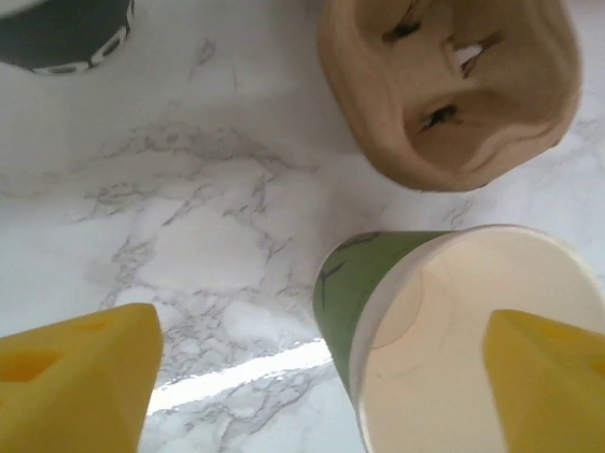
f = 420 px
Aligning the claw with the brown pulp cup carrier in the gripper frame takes 6.0 cm to the right and 3.2 cm up.
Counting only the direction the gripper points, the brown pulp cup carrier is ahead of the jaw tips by 14.9 cm.
